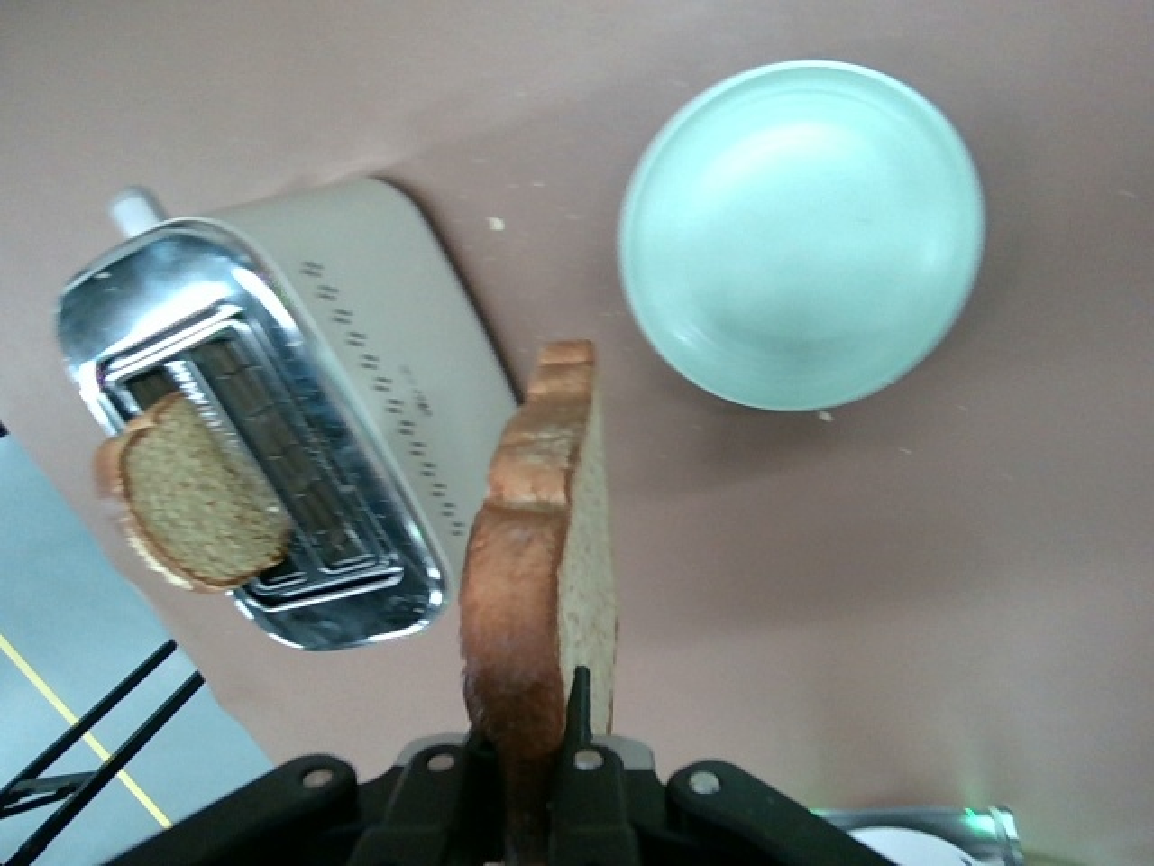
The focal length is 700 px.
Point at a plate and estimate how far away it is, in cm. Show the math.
Pixel: (803, 215)
Edges: (619, 235), (983, 235)
Apparent size = 983 - 619 = 364 px
Actual size: about 20.0 cm
Distance = focal length * actual size / apparent size = 700 * 20.0 / 364 = 38.5 cm
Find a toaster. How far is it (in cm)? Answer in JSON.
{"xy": [311, 316], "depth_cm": 33.4}
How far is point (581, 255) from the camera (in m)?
0.457
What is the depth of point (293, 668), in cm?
74.0
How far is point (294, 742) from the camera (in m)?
0.803
